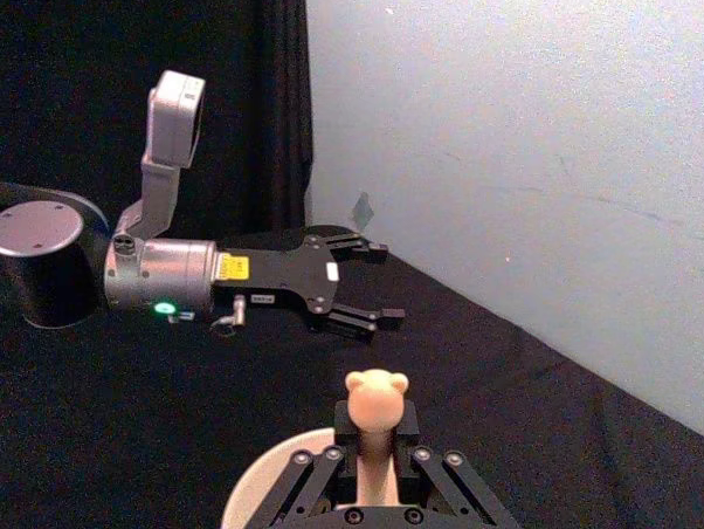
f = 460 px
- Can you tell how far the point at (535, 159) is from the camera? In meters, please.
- It's roughly 0.519 meters from the lens.
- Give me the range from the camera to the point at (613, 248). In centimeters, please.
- Maybe 45.9 centimeters.
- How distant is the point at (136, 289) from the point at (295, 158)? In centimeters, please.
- Estimated: 67.8 centimeters.
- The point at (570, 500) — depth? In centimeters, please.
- 34.4 centimeters from the camera.
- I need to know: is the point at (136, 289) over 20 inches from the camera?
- Nope.
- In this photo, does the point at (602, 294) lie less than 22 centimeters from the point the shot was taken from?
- Nope.
